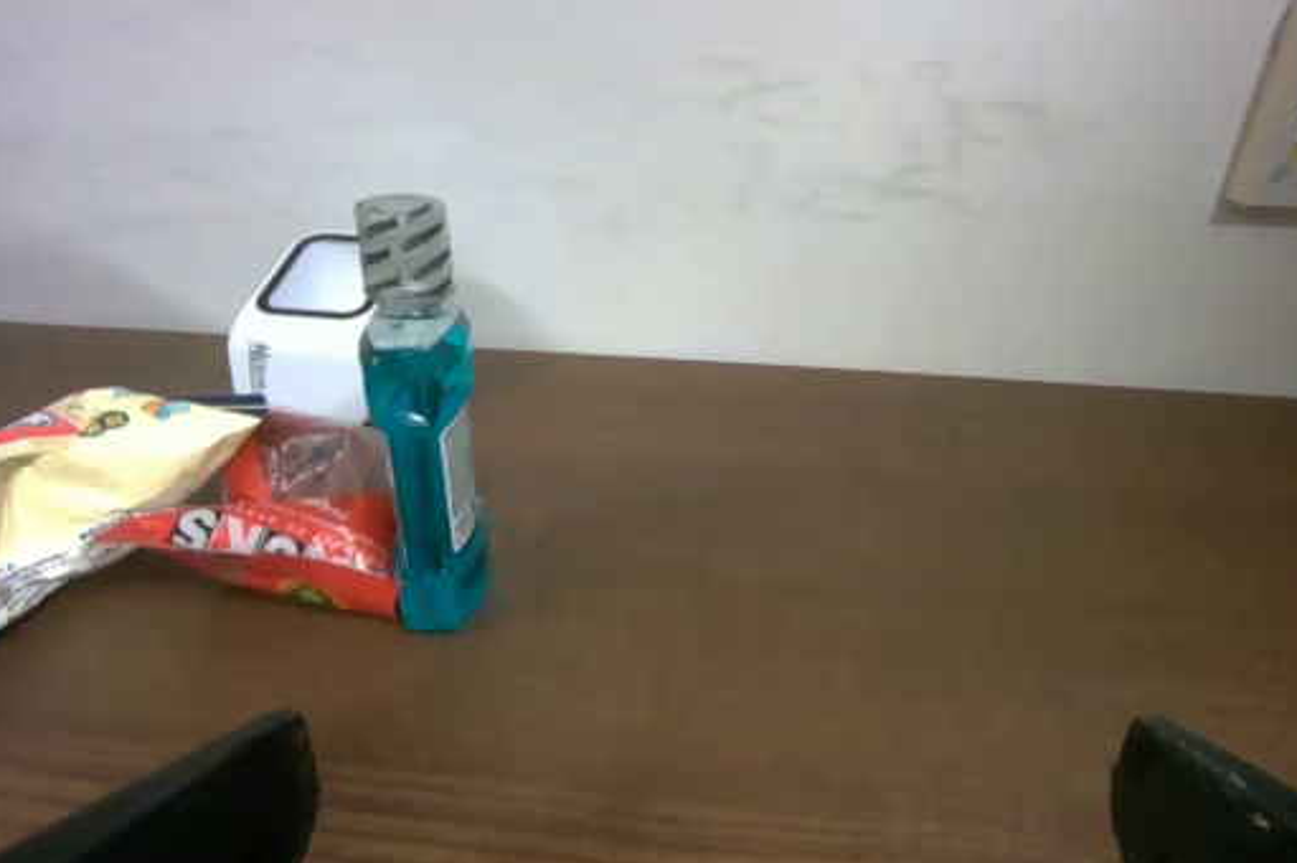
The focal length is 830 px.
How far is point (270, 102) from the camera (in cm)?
55.4
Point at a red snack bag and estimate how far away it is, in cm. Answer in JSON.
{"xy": [298, 534], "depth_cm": 34.9}
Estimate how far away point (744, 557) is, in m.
0.419
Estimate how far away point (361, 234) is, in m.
0.295
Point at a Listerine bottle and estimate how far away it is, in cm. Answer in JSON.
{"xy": [417, 341], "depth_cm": 29.8}
